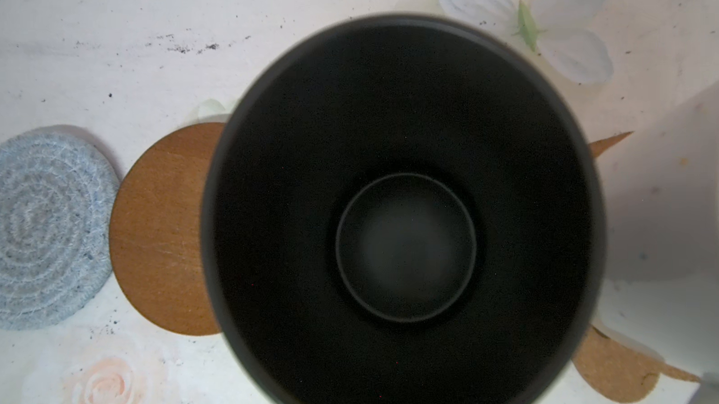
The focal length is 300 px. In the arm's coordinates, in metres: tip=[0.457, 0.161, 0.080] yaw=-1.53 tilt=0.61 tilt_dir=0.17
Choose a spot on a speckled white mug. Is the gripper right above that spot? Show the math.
Speckled white mug: pixel (714, 297)
Spot straight below the gripper: (395, 347)
Gap right in the image: about 0.075 m
Gap up in the image: about 0.033 m
Image right, in the arm's axes = (cos(yaw), sin(yaw)) = (cos(-1.53), sin(-1.53)) = (0.041, -0.999)
Image up, in the arm's axes = (-sin(yaw), cos(yaw)) = (0.999, 0.041)
Move = gap right * image right + gap up * image up = 0.075 * (0.041, -0.999) + 0.033 * (0.999, 0.041) = (0.036, -0.074) m
Goal = tip + move = (0.457, 0.161) + (0.036, -0.074) = (0.493, 0.087) m
Length of the move = sqrt(0.036^2 + (-0.074)^2) = 0.082 m
Lined up (within 0.02 m)? 0.082 >= 0.02, so no
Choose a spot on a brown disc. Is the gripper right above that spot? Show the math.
Brown disc: pixel (157, 207)
Spot straight below the gripper: (395, 347)
Gap right in the image: about -0.131 m
Gap up in the image: about 0.071 m
Image right, in the arm's axes = (cos(yaw), sin(yaw)) = (cos(-1.53), sin(-1.53)) = (0.041, -0.999)
Image up, in the arm's axes = (-sin(yaw), cos(yaw)) = (0.999, 0.041)
Move = gap right * image right + gap up * image up = -0.131 * (0.041, -0.999) + 0.071 * (0.999, 0.041) = (0.066, 0.134) m
Goal = tip + move = (0.457, 0.161) + (0.066, 0.134) = (0.523, 0.295) m
Length of the move = sqrt(0.066^2 + 0.134^2) = 0.149 m
Lined up (within 0.02 m)? 0.149 >= 0.02, so no
